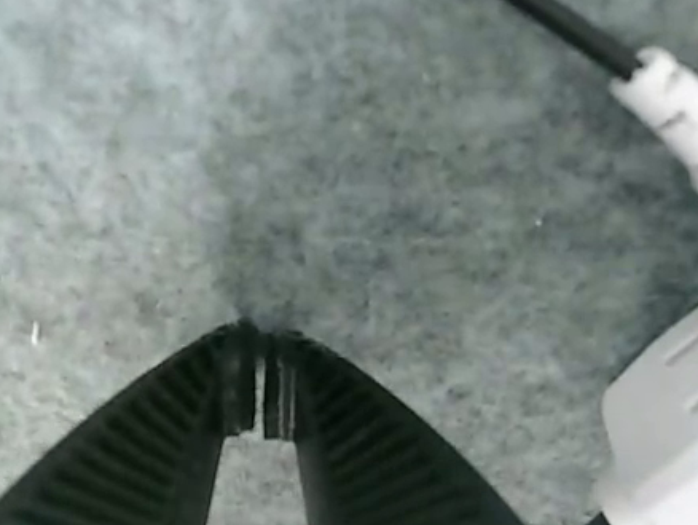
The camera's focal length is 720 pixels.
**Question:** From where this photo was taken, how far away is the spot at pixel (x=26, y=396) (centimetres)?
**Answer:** 13.3 cm

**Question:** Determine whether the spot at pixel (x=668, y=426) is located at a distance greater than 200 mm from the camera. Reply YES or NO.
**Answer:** NO

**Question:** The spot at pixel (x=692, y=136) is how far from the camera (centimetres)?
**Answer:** 8.9 cm

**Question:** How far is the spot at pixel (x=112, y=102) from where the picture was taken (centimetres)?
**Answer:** 10.0 cm

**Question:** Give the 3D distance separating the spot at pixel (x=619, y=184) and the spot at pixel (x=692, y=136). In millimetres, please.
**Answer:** 19 mm

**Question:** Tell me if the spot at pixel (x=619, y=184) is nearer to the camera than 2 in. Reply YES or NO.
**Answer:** NO

